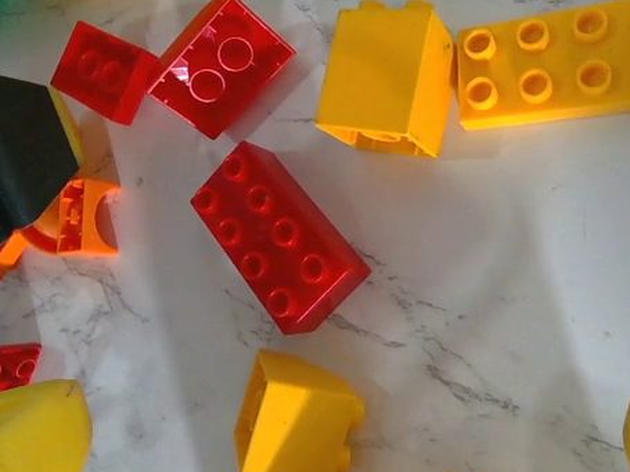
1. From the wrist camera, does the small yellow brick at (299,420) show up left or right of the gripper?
Left, I think.
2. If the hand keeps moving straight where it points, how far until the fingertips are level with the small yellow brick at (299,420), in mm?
52 millimetres in the pointing direction.
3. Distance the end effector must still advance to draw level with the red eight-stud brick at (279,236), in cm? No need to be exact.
Something like 9 centimetres.
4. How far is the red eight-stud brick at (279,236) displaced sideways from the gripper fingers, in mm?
Looks like 26 millimetres to the left.
